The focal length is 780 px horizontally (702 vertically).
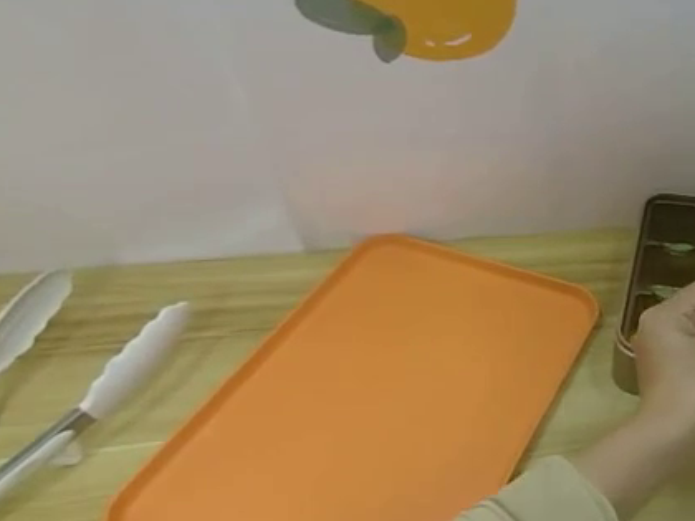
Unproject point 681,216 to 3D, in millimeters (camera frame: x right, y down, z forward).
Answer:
(262, -36, 594)

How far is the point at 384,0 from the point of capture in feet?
1.528

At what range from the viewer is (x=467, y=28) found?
0.480 meters

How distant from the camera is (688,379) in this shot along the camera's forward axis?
0.387 metres

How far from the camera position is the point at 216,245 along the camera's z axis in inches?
27.44

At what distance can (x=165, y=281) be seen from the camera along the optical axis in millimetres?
707

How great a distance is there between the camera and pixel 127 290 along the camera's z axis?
27.91 inches

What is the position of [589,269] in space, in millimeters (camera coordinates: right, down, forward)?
(189, 12, 622)

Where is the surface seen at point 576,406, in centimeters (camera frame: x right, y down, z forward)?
(15.3, 11.6, 53.9)

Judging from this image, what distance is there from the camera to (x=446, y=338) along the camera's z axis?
23.43 inches

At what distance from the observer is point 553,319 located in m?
0.590

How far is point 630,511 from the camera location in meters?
0.365
